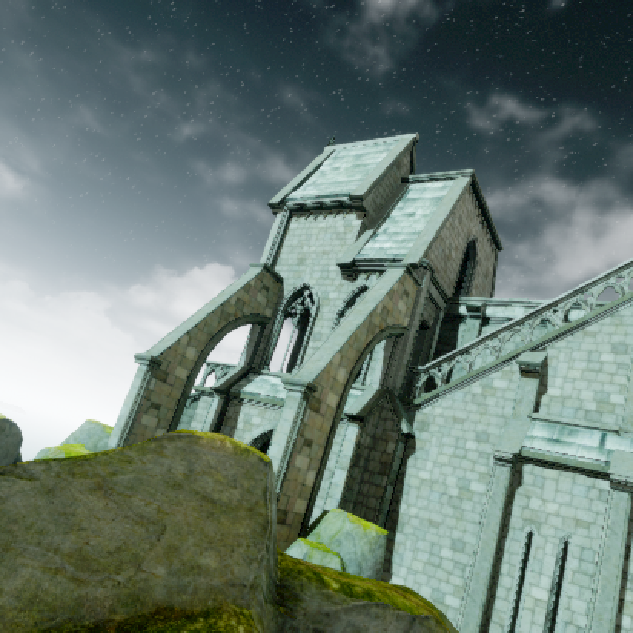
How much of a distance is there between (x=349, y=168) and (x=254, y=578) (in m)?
23.2

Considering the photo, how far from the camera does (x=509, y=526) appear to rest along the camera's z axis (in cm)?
1350

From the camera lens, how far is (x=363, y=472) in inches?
664

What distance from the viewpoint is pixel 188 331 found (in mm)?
19139

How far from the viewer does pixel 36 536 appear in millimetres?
4759

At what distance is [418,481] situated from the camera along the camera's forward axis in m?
16.5

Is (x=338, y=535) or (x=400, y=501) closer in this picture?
(x=338, y=535)

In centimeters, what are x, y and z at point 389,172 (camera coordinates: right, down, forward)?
(357, -667, 2423)

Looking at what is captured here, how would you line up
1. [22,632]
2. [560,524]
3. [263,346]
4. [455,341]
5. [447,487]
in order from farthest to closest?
[263,346], [455,341], [447,487], [560,524], [22,632]

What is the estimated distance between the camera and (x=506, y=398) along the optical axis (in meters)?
16.2

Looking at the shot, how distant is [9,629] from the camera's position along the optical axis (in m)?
4.14

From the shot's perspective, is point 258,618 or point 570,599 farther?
point 570,599

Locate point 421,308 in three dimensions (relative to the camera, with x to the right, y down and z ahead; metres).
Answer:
(4.30, -0.25, 19.76)

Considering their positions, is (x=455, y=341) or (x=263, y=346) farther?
(x=263, y=346)

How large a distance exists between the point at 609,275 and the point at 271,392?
12983 millimetres

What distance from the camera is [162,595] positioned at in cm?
472

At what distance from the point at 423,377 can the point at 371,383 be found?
1.98 meters

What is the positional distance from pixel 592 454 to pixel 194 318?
48.6 feet

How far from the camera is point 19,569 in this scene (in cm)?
451

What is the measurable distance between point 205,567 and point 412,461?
1303cm

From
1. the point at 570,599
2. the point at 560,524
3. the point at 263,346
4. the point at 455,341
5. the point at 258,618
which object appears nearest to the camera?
the point at 258,618

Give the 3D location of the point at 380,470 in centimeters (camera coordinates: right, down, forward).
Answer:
(228, 549, 1669)

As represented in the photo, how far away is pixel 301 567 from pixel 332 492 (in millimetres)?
10303
